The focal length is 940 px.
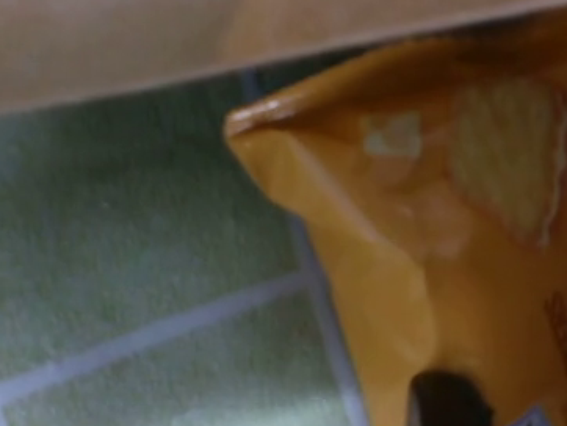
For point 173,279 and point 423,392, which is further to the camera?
point 173,279

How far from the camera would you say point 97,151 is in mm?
141

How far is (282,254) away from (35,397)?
44mm

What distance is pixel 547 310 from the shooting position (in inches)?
5.38

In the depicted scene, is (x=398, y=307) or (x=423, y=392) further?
(x=398, y=307)

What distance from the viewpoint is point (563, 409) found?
13.6 centimetres

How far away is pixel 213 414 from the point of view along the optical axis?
0.145m

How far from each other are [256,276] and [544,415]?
0.154 feet

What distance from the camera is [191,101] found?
0.484 ft

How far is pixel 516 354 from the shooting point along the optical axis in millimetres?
135

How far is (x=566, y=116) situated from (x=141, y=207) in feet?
0.210

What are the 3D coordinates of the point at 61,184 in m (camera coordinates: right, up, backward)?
(-0.033, 0.004, -0.138)

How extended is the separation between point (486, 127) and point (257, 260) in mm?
40

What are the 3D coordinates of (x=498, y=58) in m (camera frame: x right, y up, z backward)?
(0.032, 0.023, -0.142)

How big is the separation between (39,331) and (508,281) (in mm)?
67

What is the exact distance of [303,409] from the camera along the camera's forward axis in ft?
0.496

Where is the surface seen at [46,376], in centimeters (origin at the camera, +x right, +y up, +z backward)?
(-3.4, -2.4, -13.5)

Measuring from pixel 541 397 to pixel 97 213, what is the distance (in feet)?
0.226

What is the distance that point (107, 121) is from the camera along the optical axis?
142mm

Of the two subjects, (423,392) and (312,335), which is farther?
(312,335)

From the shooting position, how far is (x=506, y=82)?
141 mm
